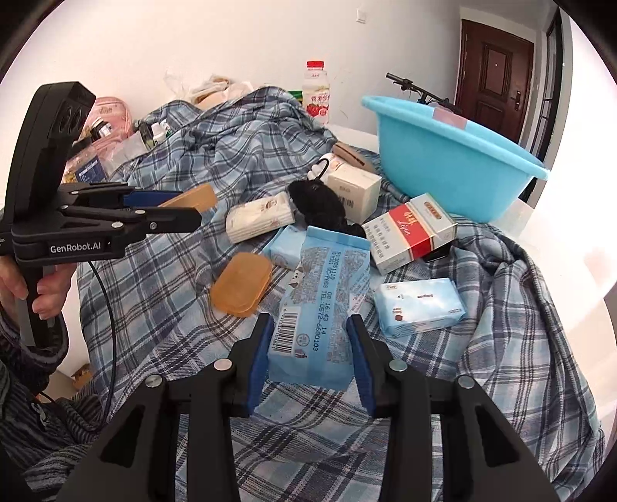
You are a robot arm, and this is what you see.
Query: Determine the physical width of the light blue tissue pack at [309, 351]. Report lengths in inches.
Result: 1.3
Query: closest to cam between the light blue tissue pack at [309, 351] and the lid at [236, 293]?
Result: light blue tissue pack
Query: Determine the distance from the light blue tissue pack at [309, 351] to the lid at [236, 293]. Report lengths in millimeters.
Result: 114
